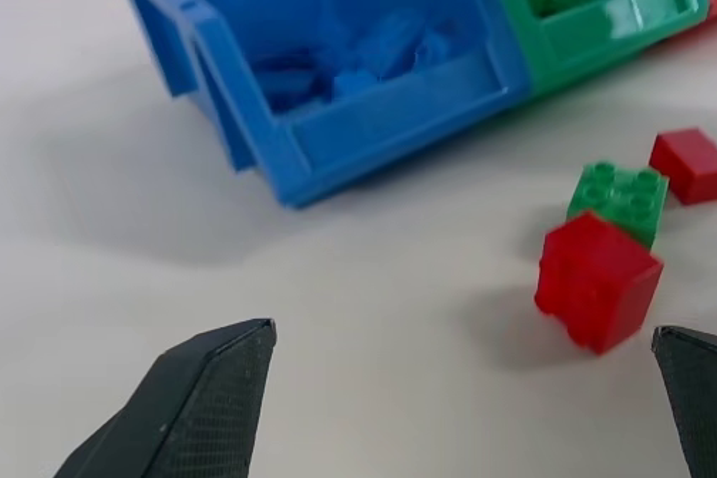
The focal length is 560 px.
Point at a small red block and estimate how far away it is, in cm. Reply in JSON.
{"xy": [598, 275], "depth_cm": 17.2}
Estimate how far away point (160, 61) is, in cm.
29.9
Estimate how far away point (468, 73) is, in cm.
24.5
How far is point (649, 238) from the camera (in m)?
0.203
